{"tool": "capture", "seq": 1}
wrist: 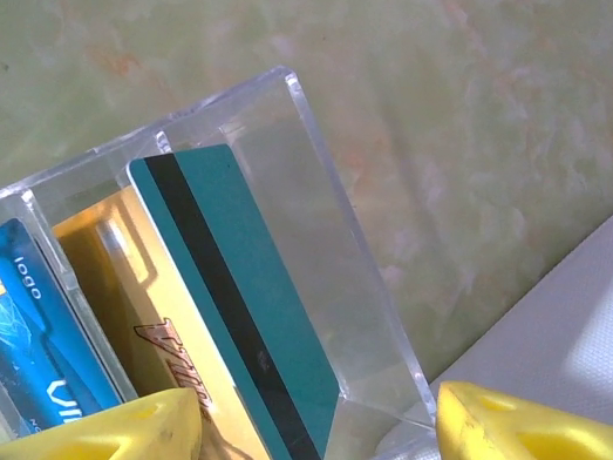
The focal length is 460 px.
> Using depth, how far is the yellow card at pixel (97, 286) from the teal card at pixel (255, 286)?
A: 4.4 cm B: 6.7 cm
A
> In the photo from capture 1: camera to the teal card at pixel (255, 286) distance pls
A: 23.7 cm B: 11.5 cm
B
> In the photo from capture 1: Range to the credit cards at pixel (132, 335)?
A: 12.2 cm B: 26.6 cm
A
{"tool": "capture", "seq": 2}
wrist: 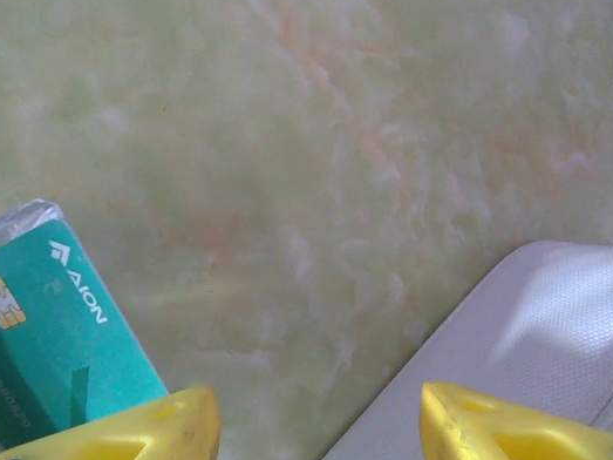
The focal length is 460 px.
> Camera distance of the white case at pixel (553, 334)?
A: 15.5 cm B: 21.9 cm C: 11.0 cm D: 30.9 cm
A
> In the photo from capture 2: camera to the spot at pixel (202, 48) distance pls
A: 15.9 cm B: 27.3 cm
A
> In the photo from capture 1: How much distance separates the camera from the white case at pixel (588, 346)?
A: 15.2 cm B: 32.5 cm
A
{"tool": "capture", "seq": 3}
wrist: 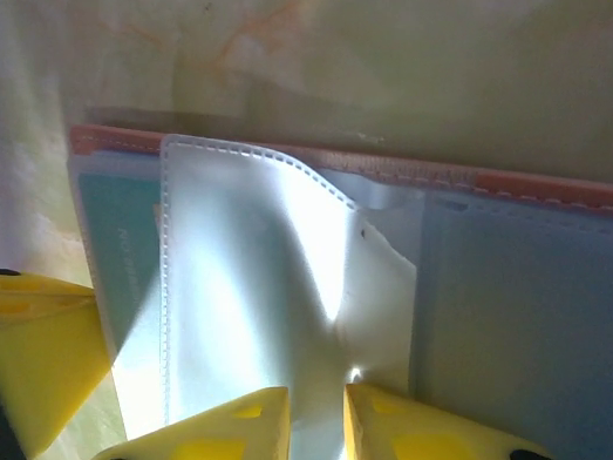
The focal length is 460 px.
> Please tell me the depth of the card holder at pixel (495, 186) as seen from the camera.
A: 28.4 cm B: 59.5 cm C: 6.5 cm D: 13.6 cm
C
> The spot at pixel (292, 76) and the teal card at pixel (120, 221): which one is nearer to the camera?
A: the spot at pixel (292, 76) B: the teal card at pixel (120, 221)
A
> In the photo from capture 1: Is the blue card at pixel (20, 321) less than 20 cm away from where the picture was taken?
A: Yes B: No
A
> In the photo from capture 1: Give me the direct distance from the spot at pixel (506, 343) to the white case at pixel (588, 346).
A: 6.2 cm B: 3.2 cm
B
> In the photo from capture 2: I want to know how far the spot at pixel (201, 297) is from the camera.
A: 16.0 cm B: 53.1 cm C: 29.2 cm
A
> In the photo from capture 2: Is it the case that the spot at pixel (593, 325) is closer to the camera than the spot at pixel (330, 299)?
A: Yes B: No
A
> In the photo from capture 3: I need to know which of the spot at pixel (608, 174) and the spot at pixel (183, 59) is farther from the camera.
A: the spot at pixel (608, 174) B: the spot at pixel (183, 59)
B
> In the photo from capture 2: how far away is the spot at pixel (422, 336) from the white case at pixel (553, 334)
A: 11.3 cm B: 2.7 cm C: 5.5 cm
C
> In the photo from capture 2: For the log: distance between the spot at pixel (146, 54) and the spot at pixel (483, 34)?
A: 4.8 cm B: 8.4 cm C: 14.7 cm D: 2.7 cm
C
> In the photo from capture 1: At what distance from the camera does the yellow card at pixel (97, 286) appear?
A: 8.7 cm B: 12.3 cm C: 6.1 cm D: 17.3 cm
B
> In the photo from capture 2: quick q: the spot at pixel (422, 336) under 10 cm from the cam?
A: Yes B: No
B
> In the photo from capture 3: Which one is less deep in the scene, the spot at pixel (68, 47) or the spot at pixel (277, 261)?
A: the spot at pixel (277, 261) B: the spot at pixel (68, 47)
A
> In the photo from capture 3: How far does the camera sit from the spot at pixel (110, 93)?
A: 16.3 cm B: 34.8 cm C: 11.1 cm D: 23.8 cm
C
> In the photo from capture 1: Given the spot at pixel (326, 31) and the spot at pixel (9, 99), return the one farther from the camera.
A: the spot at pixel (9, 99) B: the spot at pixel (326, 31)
B
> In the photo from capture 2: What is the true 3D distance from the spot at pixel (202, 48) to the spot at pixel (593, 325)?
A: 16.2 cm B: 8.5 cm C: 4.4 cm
A
